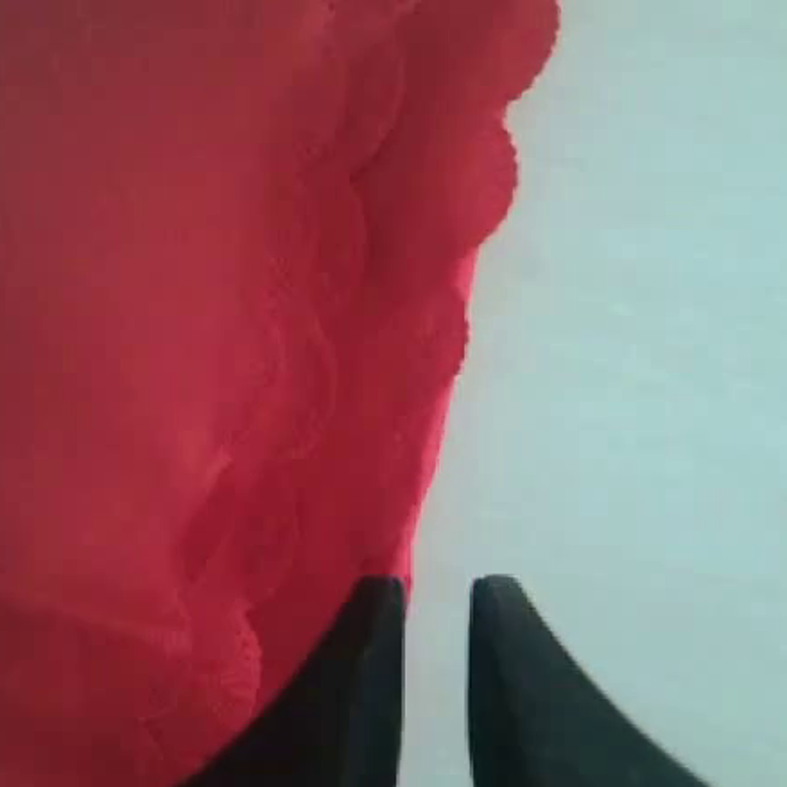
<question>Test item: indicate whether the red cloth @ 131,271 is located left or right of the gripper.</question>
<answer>left</answer>
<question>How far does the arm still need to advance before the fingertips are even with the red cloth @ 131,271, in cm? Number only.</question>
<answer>13.0</answer>
